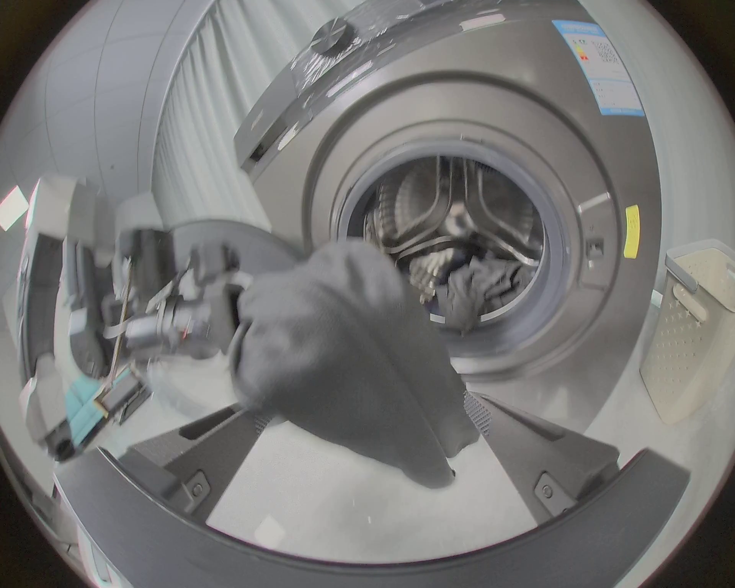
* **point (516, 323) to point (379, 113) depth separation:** 2.7 inches
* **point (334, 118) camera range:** 7.7 inches
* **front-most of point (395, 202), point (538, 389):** Point (538, 389)
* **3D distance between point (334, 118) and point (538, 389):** 19.9 inches
